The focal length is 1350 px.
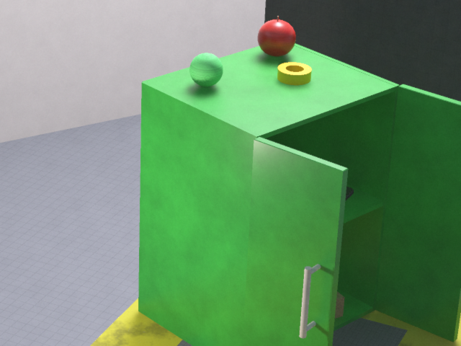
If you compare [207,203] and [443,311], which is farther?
[443,311]

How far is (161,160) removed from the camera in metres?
2.31

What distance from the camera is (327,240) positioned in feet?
6.82

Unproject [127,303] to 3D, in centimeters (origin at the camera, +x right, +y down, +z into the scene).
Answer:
(-31.0, 38.9, 404.5)

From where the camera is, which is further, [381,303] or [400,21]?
[400,21]

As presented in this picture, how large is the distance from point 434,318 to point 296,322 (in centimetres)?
37.6

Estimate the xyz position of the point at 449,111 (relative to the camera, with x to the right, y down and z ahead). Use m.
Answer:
(0.369, -0.104, 2.281)

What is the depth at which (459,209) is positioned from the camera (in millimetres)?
2334

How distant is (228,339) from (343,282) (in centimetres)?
34.0

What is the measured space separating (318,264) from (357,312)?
1.402 ft

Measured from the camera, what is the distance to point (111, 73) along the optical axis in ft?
16.91

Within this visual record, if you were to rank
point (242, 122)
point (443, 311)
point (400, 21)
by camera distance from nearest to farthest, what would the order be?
point (242, 122) → point (443, 311) → point (400, 21)

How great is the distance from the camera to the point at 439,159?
2.33 metres

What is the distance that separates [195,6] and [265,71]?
2921 millimetres

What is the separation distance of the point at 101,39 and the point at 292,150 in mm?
3086

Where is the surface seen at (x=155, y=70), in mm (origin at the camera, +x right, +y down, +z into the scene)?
(-293, -400, 5258)

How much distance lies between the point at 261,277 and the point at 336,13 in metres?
0.79

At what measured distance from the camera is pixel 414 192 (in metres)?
2.38

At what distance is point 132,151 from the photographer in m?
4.99

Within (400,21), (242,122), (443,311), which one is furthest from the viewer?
(400,21)

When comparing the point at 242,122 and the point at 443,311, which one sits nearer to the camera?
the point at 242,122

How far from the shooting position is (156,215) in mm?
2367

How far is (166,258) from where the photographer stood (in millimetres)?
2381
